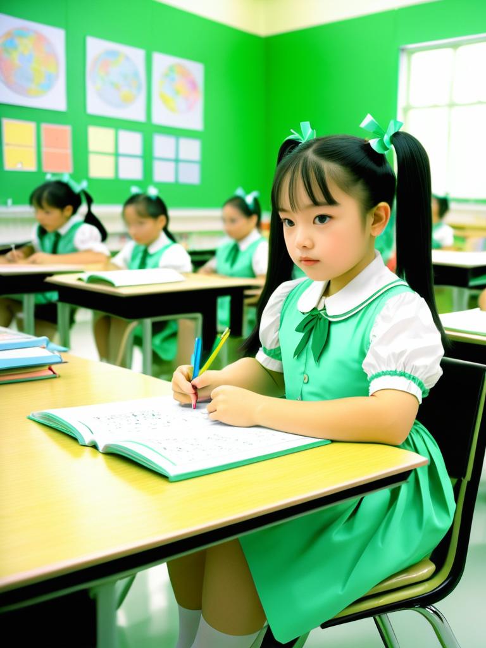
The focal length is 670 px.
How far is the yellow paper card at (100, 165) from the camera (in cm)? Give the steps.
Edges: (88, 165), (115, 165)
Real size ≈ 23.8 cm
Apparent size = 115 − 88 = 27 px
Distance from the camera = focal length × real size / apparent size = 670 × 23.8 / 27 = 590.6 cm
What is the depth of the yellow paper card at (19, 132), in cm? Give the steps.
Edges: (2, 131), (36, 131)
Real size ≈ 26.9 cm
Apparent size = 36 − 2 = 34 px
Distance from the camera = focal length × real size / apparent size = 670 × 26.9 / 34 = 530.1 cm
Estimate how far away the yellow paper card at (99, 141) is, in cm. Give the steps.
Edges: (101, 127), (101, 153)
Real size ≈ 22.4 cm
Apparent size = 153 − 127 = 26 px
Distance from the camera = focal length × real size / apparent size = 670 × 22.4 / 26 = 577.2 cm
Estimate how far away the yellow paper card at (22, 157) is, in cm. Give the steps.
Edges: (3, 158), (36, 158)
Real size ≈ 26.5 cm
Apparent size = 36 − 3 = 33 px
Distance from the camera = focal length × real size / apparent size = 670 × 26.5 / 33 = 538.0 cm
